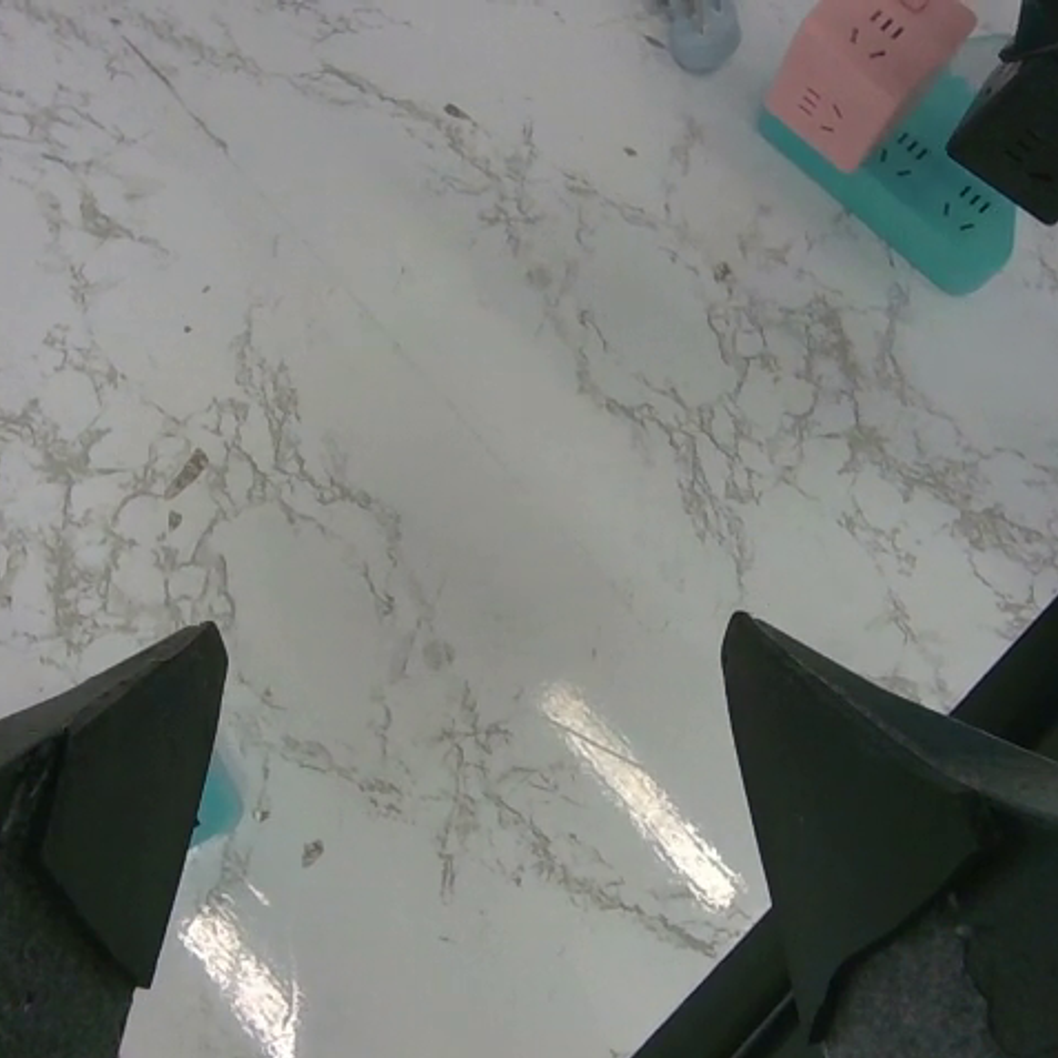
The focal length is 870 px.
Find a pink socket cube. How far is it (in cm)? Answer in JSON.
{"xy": [863, 56], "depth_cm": 38.6}
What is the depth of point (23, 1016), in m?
0.087
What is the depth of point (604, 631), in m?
0.381
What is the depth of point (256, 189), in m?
0.425
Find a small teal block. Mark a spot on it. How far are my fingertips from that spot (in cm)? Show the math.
Where the fingertips would meet: pixel (471, 644), depth ≈ 14.9 cm
Small teal block: pixel (948, 222), depth ≈ 43.4 cm
Ahead = object depth - fingertip depth = 43.4 - 14.9 = 28.5 cm
Right of the fingertips ≈ 23.7 cm
Down from the fingertips ≈ -17.6 cm
Distance = sqrt(ahead^2 + right^2 + down^2) = sqrt(28.5^2 + 23.7^2 + (-17.6)^2) = 41.0 cm
